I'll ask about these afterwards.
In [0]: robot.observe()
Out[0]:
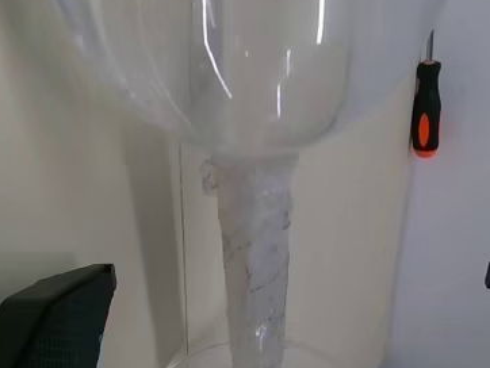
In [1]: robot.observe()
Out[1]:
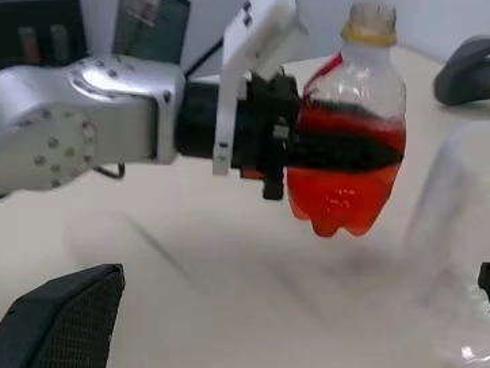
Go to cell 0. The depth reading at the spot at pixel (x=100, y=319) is 9.4 centimetres.
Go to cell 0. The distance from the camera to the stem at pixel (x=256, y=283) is 12.0 centimetres.
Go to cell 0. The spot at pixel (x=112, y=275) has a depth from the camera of 10.0 centimetres.
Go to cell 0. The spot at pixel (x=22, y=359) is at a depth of 6.4 centimetres.
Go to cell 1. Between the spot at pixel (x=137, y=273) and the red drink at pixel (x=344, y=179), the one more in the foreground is the red drink at pixel (x=344, y=179).
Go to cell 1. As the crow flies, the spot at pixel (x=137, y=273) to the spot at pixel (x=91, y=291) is 33.6 centimetres.
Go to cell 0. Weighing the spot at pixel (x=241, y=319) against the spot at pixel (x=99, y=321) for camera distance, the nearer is the spot at pixel (x=99, y=321).
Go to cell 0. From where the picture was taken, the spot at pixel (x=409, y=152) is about 60.2 centimetres away.
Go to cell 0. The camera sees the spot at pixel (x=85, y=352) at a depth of 8.4 centimetres.
